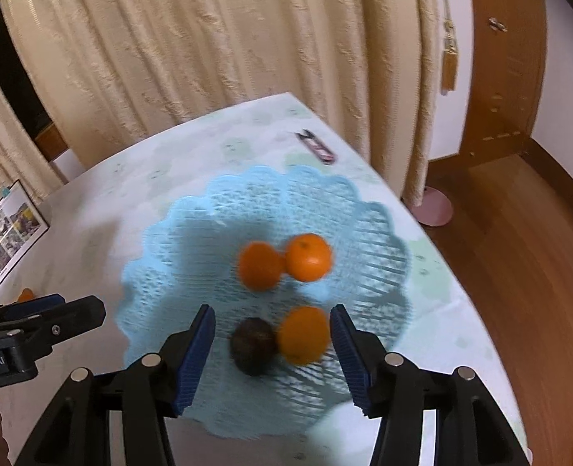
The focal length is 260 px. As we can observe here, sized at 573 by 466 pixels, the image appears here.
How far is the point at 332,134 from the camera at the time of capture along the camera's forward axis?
1.159ft

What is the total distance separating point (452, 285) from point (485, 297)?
977mm

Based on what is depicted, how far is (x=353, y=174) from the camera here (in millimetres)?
289

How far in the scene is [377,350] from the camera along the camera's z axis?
0.262 feet

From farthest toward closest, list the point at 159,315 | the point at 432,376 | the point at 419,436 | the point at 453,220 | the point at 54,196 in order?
the point at 453,220 > the point at 54,196 > the point at 159,315 > the point at 432,376 > the point at 419,436

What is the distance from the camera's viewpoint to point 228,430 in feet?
0.448

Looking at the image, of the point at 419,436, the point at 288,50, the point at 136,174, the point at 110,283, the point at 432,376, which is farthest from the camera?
the point at 288,50

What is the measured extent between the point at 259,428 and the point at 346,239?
0.155m

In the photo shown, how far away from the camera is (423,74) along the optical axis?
2.053ft

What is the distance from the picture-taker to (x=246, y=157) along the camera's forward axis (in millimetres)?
349

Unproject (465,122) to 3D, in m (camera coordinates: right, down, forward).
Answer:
(0.952, -0.595, 1.023)

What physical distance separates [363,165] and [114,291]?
33.3 cm

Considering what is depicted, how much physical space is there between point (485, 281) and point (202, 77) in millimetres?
1313

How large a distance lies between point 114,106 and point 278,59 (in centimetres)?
47.8

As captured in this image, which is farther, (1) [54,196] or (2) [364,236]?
(1) [54,196]

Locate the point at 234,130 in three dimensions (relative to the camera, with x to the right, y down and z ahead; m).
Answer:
(-0.088, -0.178, 0.414)

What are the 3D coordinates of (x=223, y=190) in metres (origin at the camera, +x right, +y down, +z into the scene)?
(-0.059, -0.041, 0.235)

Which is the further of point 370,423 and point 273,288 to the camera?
point 273,288

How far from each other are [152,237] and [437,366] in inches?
10.05

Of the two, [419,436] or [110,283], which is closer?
[419,436]

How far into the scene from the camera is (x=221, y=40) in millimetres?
473

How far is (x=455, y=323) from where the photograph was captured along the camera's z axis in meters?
0.163

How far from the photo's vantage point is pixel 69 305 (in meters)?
0.093
